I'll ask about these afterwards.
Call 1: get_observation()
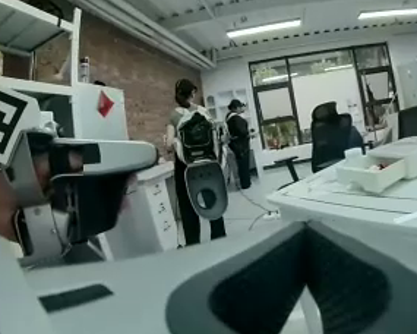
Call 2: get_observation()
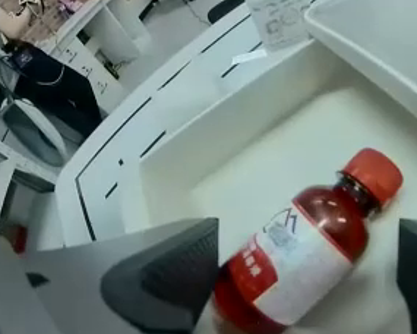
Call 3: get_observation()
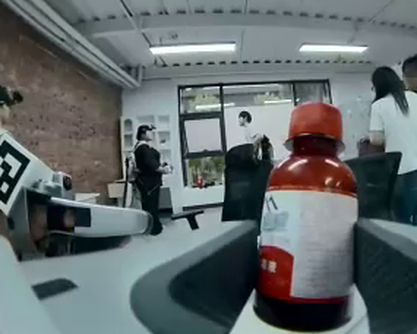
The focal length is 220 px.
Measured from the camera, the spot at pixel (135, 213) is 0.25 m away.
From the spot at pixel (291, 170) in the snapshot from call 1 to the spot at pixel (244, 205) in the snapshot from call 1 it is 1.26 m.
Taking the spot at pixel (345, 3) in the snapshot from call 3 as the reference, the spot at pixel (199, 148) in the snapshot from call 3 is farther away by 2.65 m.
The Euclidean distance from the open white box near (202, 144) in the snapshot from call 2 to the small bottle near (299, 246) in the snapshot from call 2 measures 0.10 m.
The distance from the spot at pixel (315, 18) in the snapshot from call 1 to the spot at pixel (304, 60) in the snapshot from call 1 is 0.97 m.
